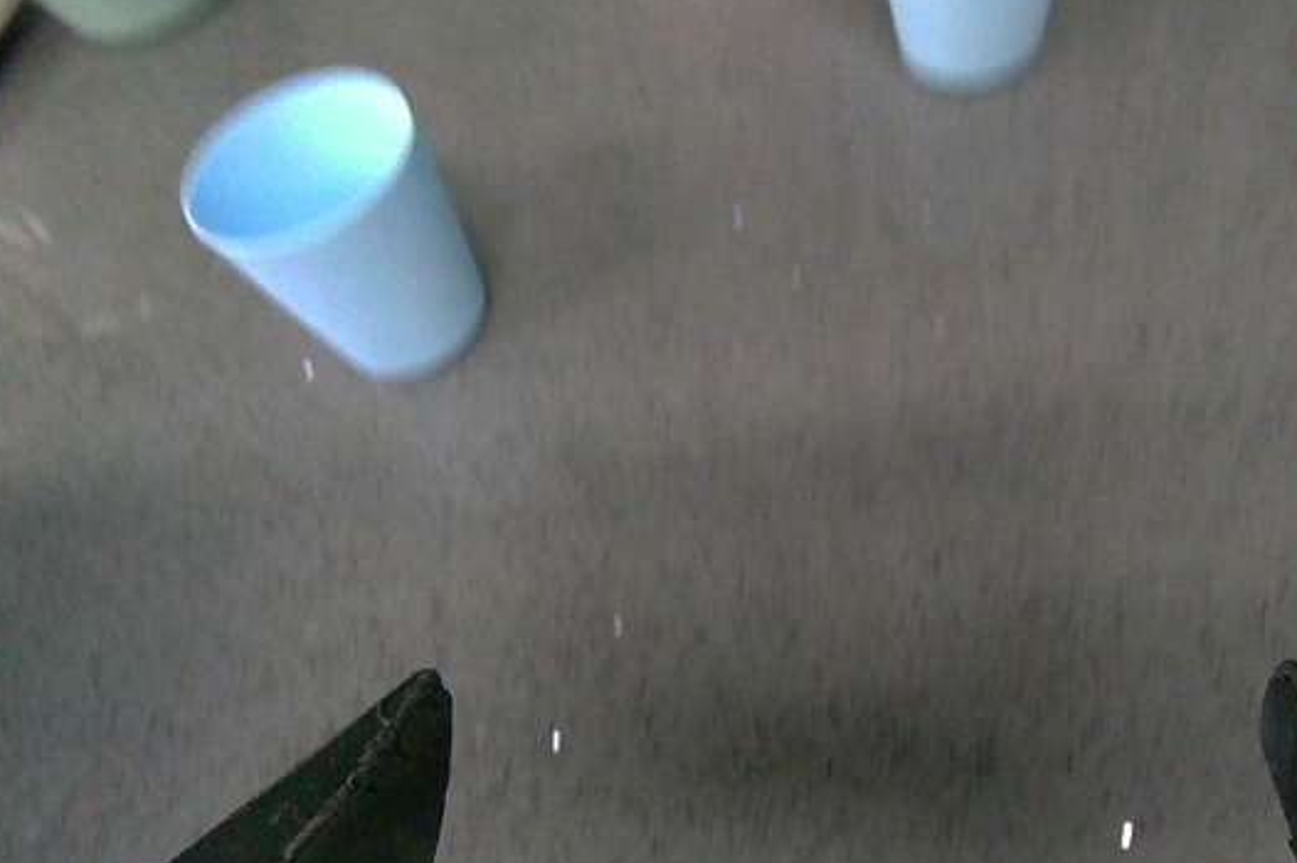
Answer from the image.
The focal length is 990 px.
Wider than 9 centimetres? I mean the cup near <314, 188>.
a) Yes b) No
b) No

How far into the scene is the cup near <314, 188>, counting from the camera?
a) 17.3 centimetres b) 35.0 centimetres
b) 35.0 centimetres

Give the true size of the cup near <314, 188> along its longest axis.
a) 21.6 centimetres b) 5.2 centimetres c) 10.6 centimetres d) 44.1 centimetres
c) 10.6 centimetres

